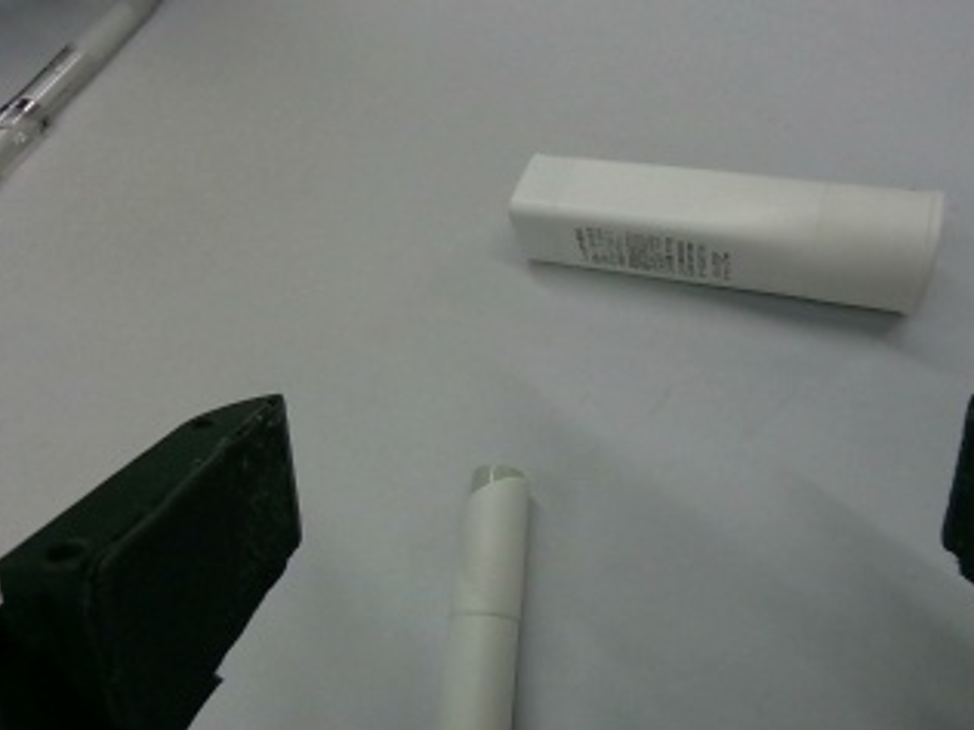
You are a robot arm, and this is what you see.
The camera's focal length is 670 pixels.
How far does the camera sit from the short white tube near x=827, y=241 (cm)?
About 12.9 cm.
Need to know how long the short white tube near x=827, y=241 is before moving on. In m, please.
around 0.086 m
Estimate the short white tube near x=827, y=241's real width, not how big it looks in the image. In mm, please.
Around 24 mm, I'd say.
